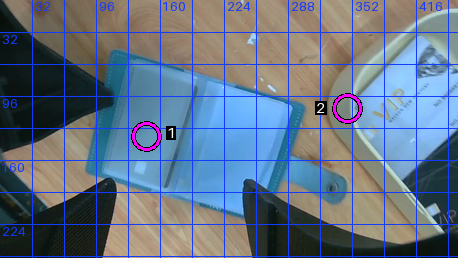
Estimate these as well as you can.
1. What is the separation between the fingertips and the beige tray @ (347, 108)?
123 mm.
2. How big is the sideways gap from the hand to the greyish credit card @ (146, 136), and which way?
Left: 30 mm.
